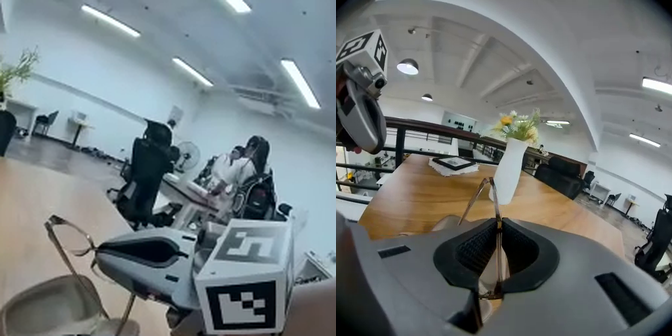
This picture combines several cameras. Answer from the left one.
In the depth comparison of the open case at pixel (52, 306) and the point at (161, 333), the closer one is the open case at pixel (52, 306).
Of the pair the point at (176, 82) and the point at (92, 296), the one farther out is the point at (176, 82).
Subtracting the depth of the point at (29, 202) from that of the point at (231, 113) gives 241.9 in.
